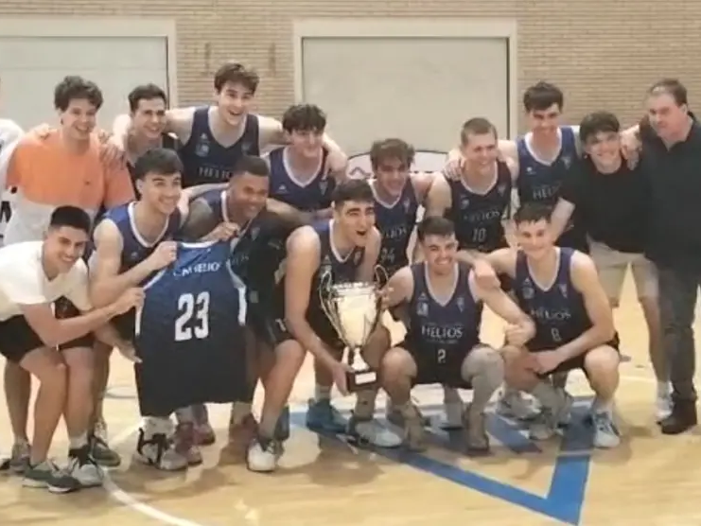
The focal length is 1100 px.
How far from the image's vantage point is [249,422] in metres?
4.94

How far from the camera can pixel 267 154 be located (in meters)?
4.90

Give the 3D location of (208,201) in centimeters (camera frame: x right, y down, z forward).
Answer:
(-60, -26, 461)

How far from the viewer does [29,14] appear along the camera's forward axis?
13.2 meters

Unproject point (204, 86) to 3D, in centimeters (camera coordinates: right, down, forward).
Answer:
(-186, -226, 1400)

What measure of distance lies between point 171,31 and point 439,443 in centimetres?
1002

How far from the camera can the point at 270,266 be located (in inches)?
185

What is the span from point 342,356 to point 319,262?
0.45m

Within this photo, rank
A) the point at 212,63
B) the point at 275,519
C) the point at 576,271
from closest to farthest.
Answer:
1. the point at 275,519
2. the point at 576,271
3. the point at 212,63

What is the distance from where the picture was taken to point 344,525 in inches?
152

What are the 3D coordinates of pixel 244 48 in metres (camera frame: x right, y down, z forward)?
(-1.36, -2.75, 14.10)

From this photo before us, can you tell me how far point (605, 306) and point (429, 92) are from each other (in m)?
10.3

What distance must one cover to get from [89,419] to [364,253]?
51.9 inches

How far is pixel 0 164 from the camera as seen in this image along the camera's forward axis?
4290mm

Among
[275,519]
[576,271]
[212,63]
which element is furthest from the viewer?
[212,63]

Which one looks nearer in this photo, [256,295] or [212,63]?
[256,295]

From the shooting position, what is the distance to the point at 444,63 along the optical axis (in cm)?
1478

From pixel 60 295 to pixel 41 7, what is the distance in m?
10.1

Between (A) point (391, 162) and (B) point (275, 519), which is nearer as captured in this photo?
(B) point (275, 519)

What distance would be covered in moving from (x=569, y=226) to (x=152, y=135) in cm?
196

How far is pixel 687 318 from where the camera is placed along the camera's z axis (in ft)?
16.3

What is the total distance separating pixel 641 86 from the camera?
1542 centimetres

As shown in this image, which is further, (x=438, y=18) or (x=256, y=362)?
(x=438, y=18)
